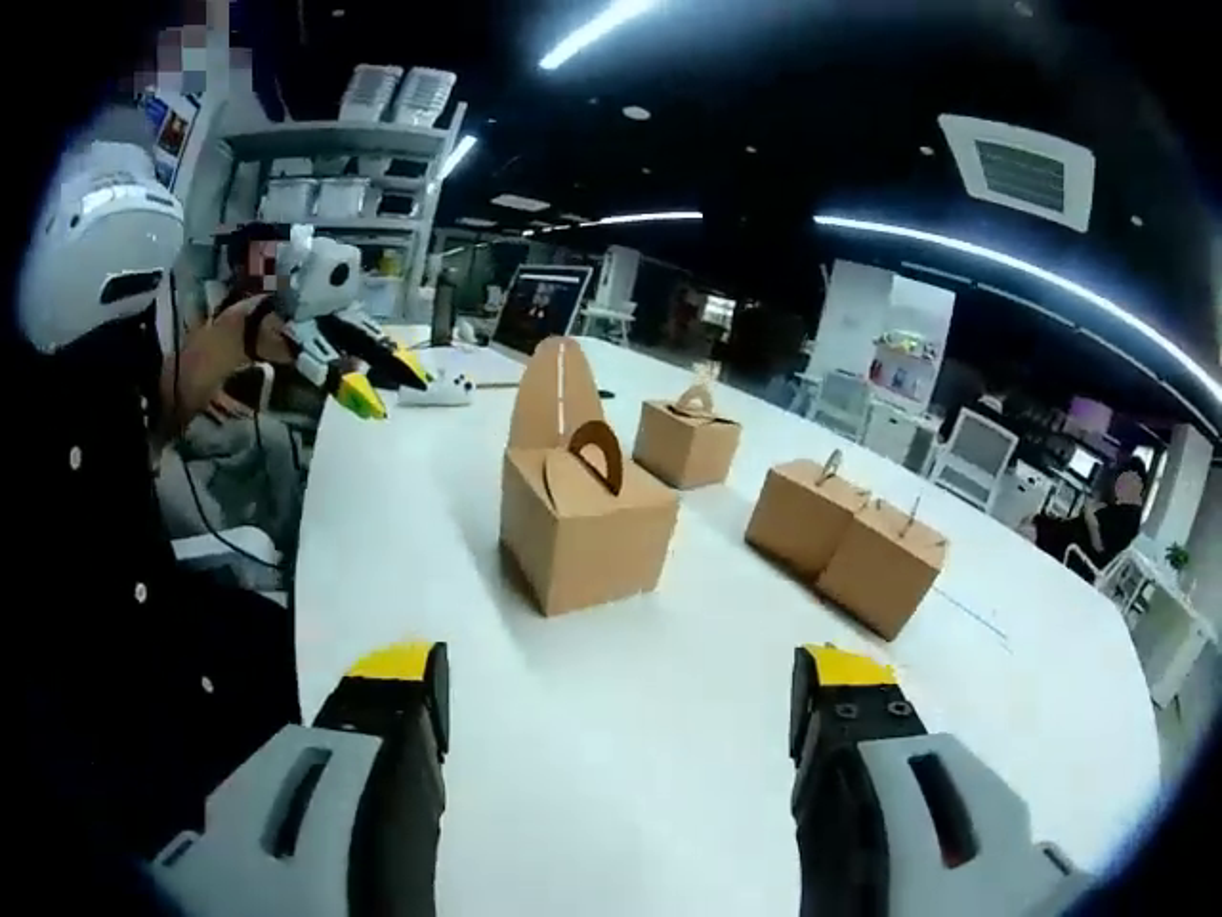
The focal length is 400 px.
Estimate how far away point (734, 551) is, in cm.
38.0
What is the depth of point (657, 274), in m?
5.442
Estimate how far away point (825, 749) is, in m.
0.058
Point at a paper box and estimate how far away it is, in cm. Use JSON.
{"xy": [587, 516], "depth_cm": 23.5}
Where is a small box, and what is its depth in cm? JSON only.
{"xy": [684, 444], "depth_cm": 46.9}
